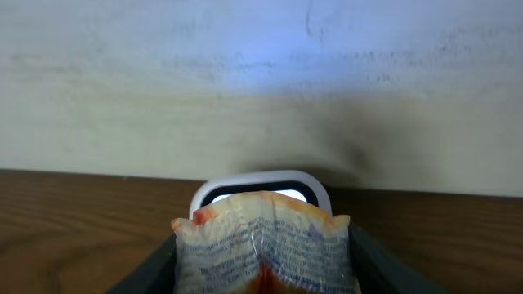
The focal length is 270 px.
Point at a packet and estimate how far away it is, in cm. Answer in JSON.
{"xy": [262, 244], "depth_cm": 7.4}
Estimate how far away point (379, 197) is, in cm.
24.2
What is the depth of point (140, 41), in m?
0.16
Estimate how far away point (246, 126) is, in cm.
20.2
